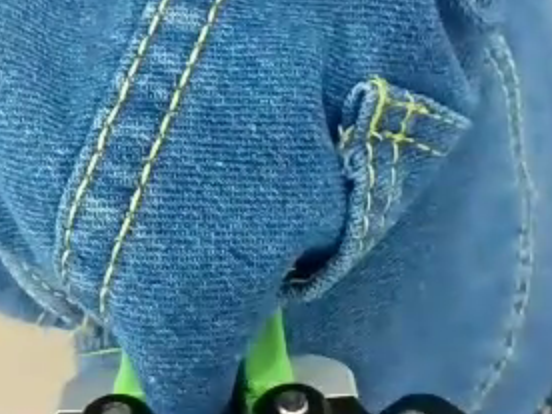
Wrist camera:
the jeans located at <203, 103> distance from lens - 0.093 meters.
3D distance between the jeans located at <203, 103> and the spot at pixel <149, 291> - 0.026 meters.
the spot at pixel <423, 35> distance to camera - 0.102 meters.
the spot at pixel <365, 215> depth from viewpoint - 0.109 meters.
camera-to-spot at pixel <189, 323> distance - 0.099 meters.
